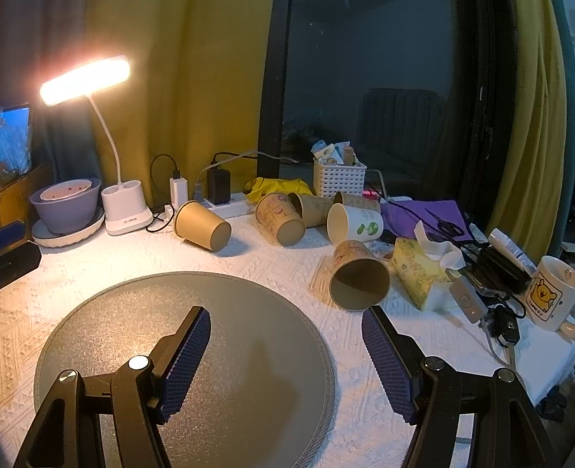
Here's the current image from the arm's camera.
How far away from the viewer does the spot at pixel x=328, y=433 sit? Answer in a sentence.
Relative to the camera, the spot at pixel x=328, y=433 sits at a depth of 170 millimetres.
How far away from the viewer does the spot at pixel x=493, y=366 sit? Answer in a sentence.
Relative to the camera, the spot at pixel x=493, y=366 sits at a depth of 212 millimetres.
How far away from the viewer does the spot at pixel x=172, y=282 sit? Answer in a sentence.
Relative to the camera, the spot at pixel x=172, y=282 sits at a depth of 333 millimetres.
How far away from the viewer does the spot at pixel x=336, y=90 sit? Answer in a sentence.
Relative to the camera, the spot at pixel x=336, y=90 sits at a depth of 658 millimetres.
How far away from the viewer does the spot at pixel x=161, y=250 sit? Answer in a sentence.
Relative to the camera, the spot at pixel x=161, y=250 sits at a depth of 413 millimetres.
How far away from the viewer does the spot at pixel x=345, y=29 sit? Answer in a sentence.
Relative to the camera, the spot at pixel x=345, y=29 sits at a depth of 591 millimetres.
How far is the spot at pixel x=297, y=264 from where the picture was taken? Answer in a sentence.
Looking through the camera, the spot at pixel x=297, y=264 is about 403 millimetres away.
